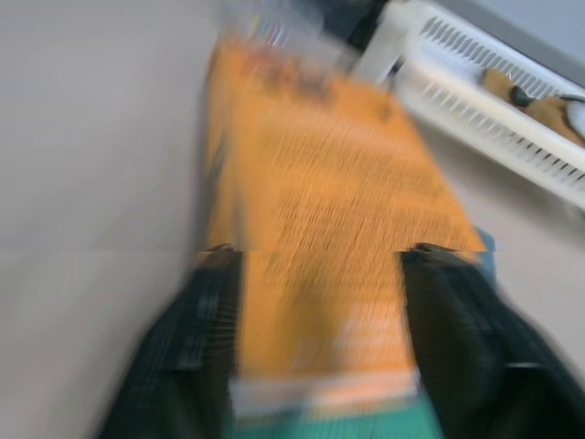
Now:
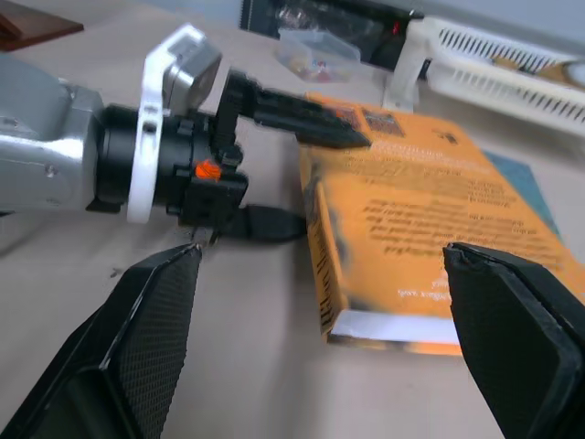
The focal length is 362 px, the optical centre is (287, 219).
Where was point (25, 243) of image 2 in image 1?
out of view
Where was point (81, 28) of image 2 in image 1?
out of view
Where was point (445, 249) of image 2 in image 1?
on the gripper
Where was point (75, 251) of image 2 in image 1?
out of view
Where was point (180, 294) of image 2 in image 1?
on the gripper
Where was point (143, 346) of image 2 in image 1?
on the gripper
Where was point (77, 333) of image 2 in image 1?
on the gripper
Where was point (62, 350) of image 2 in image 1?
on the gripper
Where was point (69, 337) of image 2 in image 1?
on the gripper
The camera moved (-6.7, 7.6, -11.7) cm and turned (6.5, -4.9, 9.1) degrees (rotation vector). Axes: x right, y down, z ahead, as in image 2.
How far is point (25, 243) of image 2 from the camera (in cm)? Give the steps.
Same point in image 1: out of view, so can't triangulate
Estimated depth ≈ 21.2 cm
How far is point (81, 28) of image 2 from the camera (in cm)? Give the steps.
Same point in image 1: out of view, so can't triangulate
Estimated depth ≈ 48.7 cm
